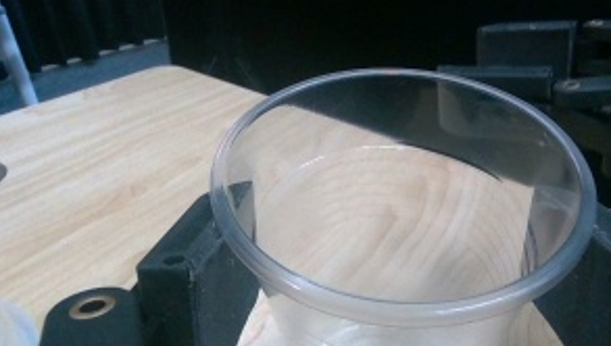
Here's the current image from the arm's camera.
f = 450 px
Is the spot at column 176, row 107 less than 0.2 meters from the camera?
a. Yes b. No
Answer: b. No
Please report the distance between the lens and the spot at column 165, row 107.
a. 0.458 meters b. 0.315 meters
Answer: a. 0.458 meters
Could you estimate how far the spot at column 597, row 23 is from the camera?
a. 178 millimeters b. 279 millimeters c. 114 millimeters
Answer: a. 178 millimeters
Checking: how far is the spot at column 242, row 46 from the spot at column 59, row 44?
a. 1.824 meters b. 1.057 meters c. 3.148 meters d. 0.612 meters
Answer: b. 1.057 meters
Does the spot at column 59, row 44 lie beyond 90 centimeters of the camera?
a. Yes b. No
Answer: a. Yes
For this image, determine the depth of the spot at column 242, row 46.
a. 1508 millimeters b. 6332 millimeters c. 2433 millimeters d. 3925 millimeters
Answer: a. 1508 millimeters
